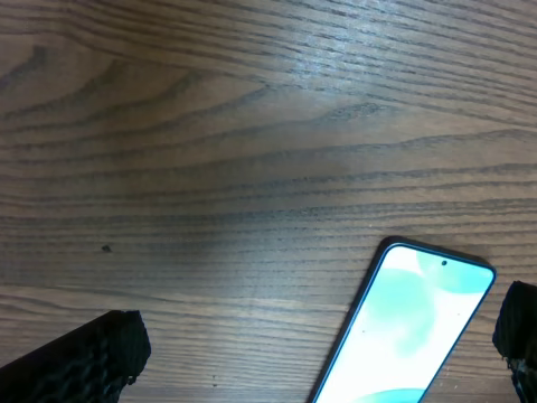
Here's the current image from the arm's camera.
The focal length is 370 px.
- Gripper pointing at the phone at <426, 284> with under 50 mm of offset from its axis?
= no
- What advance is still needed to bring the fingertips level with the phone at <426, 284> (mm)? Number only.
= 99
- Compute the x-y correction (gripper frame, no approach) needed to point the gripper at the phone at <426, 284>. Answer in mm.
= 69 right, 64 down
